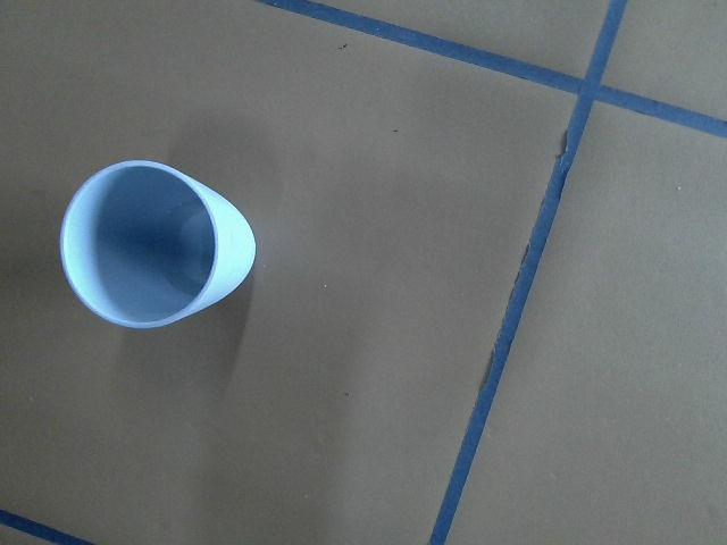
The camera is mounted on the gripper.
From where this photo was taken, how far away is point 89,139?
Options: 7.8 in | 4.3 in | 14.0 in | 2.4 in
14.0 in
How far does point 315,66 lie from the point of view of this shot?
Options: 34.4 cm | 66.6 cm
34.4 cm
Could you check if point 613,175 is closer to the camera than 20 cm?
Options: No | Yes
No
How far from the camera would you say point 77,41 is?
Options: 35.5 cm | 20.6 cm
35.5 cm
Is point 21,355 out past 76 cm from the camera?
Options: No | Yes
No
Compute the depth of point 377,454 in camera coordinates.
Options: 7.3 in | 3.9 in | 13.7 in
13.7 in
